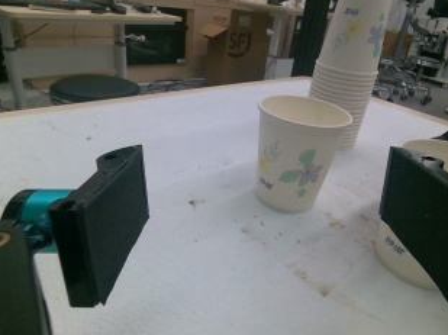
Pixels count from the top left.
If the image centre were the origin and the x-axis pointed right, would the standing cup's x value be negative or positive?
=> positive
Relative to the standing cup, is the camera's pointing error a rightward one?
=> no
